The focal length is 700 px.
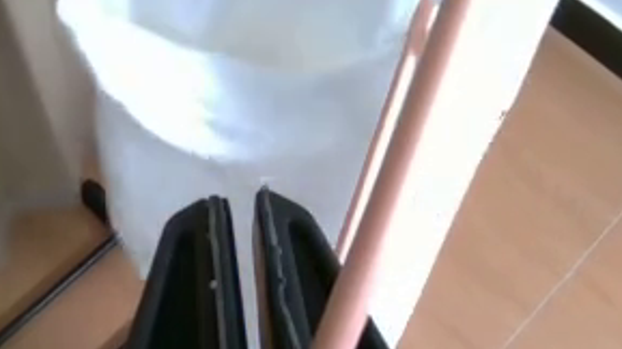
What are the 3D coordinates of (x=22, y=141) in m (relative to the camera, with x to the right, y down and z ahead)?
(-0.445, -0.055, 1.033)

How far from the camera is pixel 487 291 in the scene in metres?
1.321

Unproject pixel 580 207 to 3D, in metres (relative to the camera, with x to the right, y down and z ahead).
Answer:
(0.500, 0.069, 1.435)

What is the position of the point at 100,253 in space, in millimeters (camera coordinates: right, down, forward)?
(-381, 139, 1211)

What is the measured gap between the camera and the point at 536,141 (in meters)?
1.495

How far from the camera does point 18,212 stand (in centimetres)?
121.3

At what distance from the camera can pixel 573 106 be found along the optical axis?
1549mm

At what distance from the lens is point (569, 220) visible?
55.83 inches

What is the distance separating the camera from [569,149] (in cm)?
149.7

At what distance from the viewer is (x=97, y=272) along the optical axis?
1200 mm

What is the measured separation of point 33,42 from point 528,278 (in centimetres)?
95.4

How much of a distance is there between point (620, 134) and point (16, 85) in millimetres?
1178

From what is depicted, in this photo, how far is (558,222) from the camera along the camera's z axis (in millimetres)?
1412

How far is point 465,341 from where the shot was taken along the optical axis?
126.9 cm
